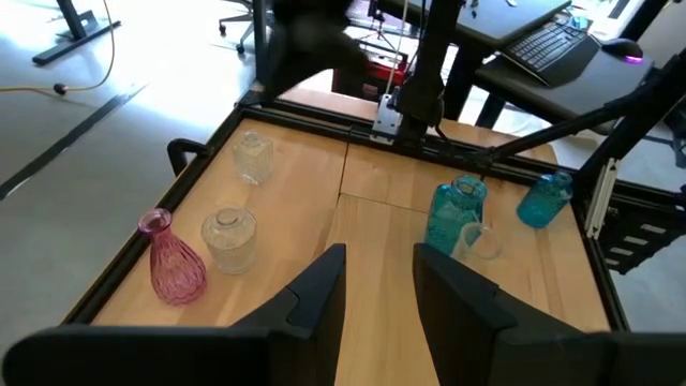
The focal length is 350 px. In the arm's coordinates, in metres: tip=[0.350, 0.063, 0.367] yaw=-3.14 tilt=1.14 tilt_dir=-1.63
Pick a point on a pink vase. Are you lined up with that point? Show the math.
Pink vase: pixel (177, 266)
Spot straight below the gripper: below the image
Offset right in the image ≈ -0.183 m
Offset up in the image ≈ 0.180 m
Image right, in the arm's axes = (cos(yaw), sin(yaw)) = (cos(-3.14), sin(-3.14)) = (-1.000, -0.002)
Image up, in the arm's axes = (-sin(yaw), cos(yaw)) = (0.002, -1.000)
Move = offset right × image right + offset up × image up = -0.183 × (-1.000, -0.002) + 0.180 × (0.002, -1.000) = (0.183, -0.180) m
New position = tip + move = (0.350, 0.063) + (0.183, -0.180) = (0.533, -0.117) m
Distance to move = √(0.183² + (-0.180)²) = 0.257 m
Lined up (within 0.02 m)? 0.257 ≥ 0.02, so no
